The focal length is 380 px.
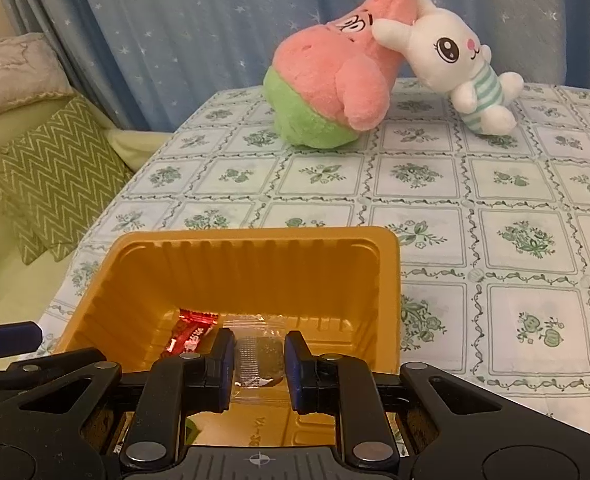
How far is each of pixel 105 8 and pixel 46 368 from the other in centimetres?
118.4

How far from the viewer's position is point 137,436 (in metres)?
0.057

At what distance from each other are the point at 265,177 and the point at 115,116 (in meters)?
1.021

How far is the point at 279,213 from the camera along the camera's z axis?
1.227 feet

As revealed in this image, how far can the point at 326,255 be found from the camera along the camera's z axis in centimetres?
25.4

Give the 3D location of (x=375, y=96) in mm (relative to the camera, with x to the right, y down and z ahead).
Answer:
(78, -134, 344)

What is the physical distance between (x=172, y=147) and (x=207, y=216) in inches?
7.84

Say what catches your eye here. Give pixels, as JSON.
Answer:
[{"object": "clear-wrapped snack", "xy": [257, 356]}]

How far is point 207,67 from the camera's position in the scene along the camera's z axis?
92.8cm

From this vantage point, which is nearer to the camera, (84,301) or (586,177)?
(84,301)

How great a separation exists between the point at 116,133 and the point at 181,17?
17.28 inches

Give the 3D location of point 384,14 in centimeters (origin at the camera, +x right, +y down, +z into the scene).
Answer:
(10.6, -25.2, 37.5)

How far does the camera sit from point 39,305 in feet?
2.718

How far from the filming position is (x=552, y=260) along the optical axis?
269 millimetres

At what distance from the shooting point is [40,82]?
0.948 m

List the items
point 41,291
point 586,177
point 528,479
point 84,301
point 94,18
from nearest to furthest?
point 528,479, point 84,301, point 586,177, point 41,291, point 94,18

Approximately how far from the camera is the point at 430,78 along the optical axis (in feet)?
1.229
